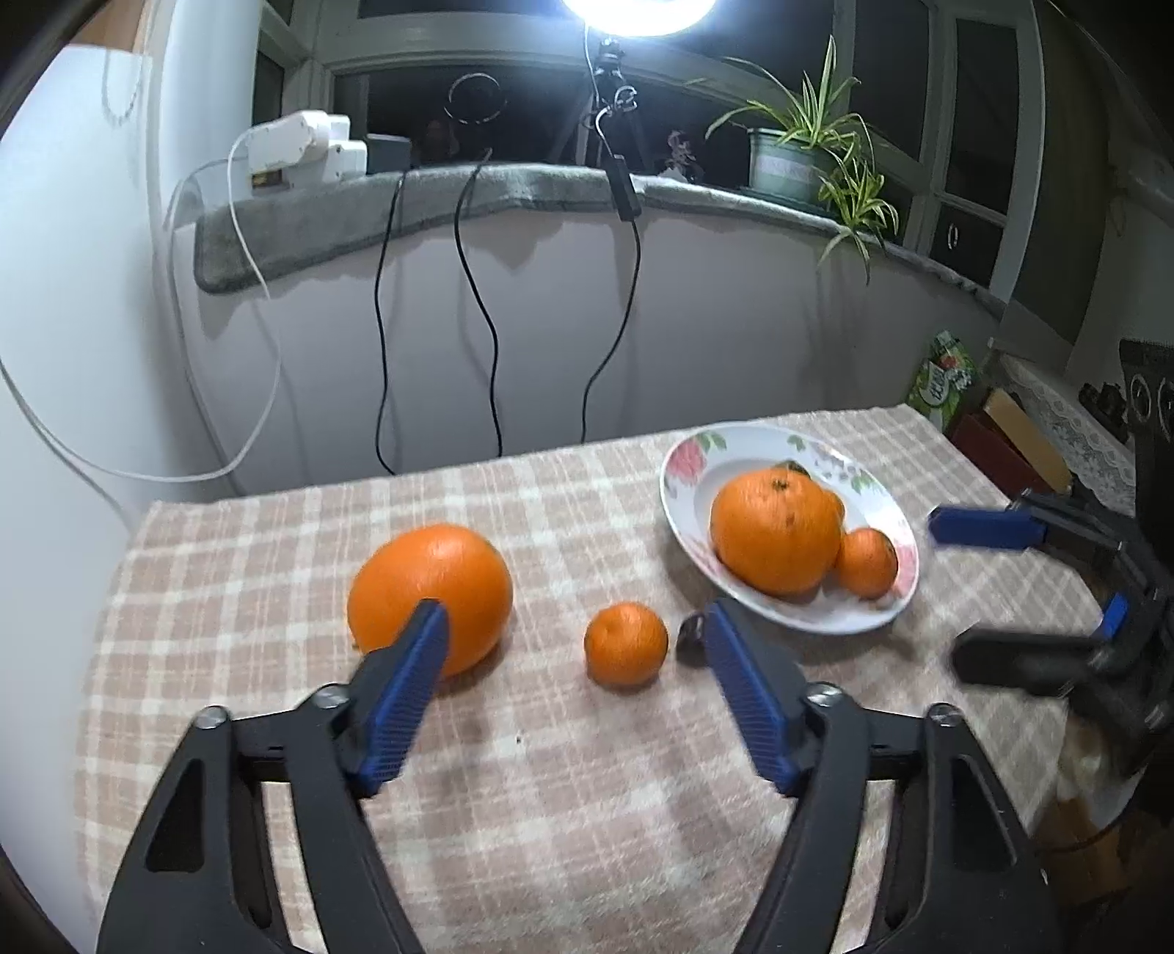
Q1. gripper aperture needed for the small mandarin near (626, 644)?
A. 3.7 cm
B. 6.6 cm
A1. A

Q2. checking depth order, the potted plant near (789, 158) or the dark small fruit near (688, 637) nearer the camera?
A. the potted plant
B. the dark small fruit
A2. B

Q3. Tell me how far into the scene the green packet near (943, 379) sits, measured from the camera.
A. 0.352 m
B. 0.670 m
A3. B

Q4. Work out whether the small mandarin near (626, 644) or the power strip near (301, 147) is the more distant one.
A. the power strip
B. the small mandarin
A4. A

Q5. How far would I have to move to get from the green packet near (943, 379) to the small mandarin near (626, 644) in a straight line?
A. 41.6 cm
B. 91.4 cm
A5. B

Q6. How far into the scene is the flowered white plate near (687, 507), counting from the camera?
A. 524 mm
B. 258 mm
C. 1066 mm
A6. B

